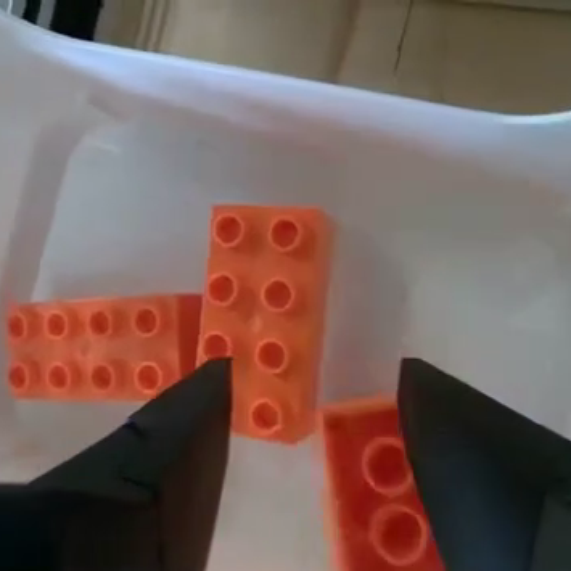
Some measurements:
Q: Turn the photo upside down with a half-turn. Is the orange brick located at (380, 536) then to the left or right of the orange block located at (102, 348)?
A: left
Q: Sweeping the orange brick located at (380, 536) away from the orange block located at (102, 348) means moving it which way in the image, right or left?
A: right
